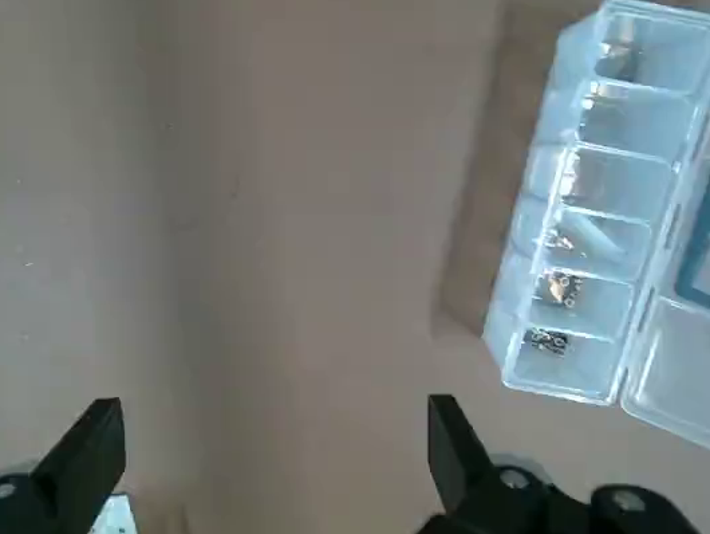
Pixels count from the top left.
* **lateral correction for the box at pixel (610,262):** right
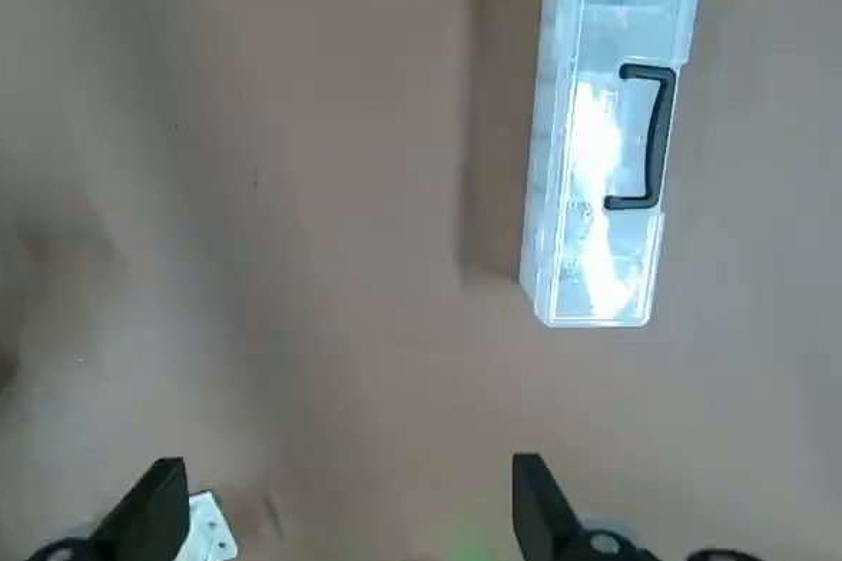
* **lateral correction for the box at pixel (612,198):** right
